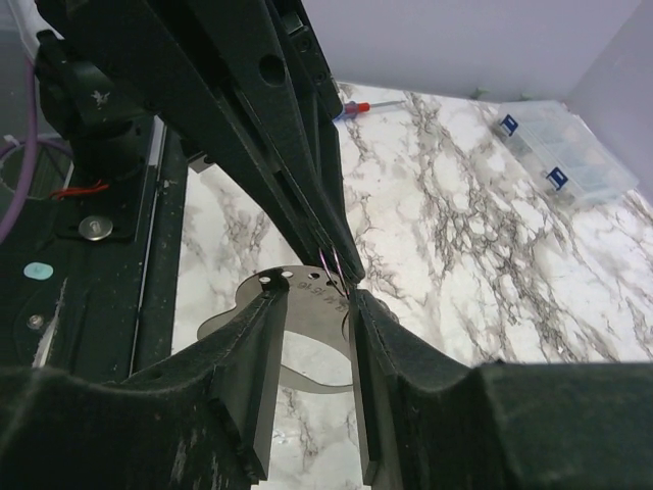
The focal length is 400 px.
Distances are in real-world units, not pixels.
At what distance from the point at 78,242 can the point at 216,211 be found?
0.136 metres

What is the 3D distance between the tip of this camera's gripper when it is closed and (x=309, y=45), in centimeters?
10.0

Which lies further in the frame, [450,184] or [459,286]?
[450,184]

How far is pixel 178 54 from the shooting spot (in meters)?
0.116

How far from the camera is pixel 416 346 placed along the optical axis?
89 millimetres

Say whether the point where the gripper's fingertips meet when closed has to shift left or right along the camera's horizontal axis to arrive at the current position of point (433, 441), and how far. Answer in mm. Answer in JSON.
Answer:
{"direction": "right", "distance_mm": 18}

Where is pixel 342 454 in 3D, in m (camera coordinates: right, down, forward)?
(0.010, 0.168, 0.322)

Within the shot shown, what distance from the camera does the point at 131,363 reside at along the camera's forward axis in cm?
33.0

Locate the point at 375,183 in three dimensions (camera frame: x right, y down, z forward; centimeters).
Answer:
(6.0, -8.4, 52.3)

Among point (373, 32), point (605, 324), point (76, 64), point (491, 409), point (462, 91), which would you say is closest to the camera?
point (491, 409)

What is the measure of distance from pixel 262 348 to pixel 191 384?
53 mm

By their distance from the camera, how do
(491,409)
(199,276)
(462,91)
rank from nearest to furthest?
(491,409)
(199,276)
(462,91)

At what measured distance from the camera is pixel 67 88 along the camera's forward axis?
1.022ft

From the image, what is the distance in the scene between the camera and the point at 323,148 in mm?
180

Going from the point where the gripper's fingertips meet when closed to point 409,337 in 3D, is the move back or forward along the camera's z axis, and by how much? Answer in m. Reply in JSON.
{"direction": "back", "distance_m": 0.055}

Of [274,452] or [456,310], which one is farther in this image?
[456,310]

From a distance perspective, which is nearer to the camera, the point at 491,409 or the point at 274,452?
the point at 491,409

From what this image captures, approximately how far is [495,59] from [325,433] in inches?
27.41

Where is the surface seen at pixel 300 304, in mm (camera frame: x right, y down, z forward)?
(-12, 23, 163)

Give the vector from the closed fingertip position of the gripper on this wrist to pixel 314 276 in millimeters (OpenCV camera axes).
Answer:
(0, -9, 2)

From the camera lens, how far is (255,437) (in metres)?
0.105

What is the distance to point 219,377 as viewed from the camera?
0.248ft

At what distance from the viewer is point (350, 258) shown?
0.495 feet

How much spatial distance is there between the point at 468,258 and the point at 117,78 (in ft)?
1.417

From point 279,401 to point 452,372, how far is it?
0.293 metres

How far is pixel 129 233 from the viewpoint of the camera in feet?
1.285

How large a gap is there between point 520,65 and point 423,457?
2.773ft
